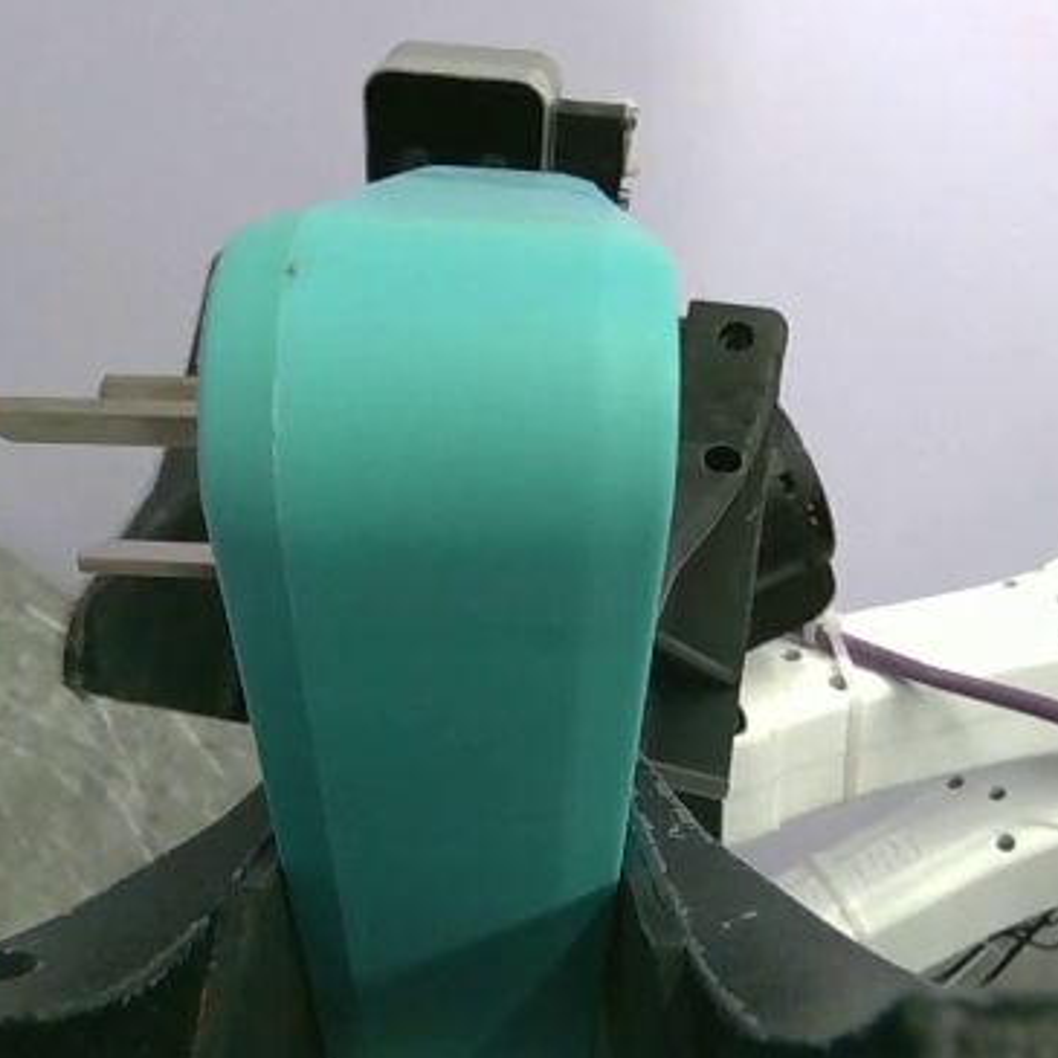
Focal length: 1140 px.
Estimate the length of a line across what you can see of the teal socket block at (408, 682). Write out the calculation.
Real size ≈ 2.9 cm
Endpoints: (244, 682), (644, 682)
Size in the image = 644 − 244 = 400 px
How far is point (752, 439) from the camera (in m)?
0.222
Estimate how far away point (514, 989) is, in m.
0.105
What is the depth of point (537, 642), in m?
0.078
